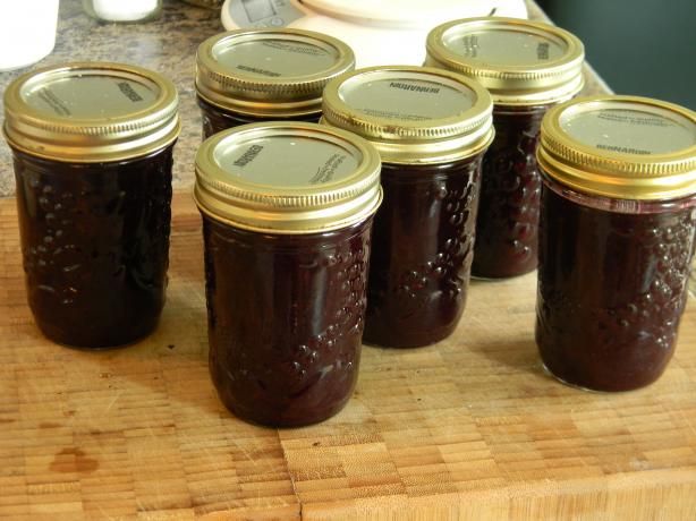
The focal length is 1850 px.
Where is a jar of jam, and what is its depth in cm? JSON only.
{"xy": [287, 266], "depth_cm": 70.8}
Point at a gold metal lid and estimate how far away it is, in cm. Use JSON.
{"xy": [287, 178], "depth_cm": 71.6}
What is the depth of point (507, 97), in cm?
81.4
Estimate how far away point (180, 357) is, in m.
0.80
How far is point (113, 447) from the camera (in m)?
0.74
